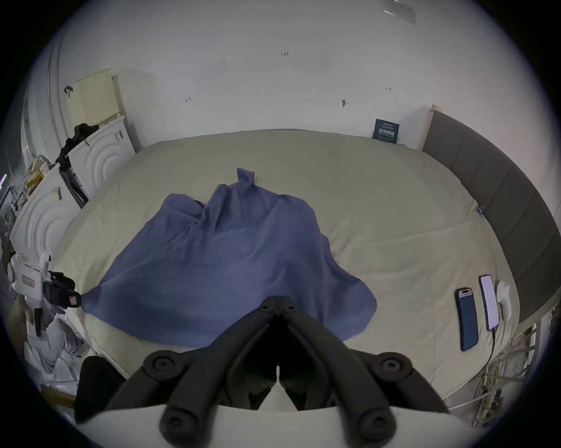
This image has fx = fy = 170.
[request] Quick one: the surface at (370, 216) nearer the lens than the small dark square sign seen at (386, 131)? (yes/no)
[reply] yes
